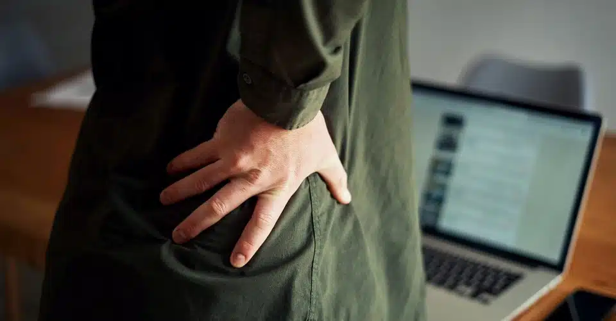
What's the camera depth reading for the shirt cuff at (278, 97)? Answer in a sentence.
The depth is 1.09 m.
